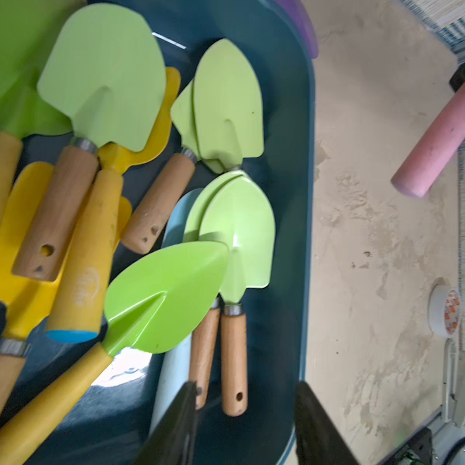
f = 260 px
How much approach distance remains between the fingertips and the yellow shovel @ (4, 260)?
2.8 in

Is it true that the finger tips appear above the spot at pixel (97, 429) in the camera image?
yes

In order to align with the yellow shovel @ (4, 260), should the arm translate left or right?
left

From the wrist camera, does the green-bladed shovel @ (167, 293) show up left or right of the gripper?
left

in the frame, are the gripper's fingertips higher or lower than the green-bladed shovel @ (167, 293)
lower

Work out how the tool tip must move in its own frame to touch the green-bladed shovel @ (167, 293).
2.6 in to the left; 2.0 in down; 4.0 in forward

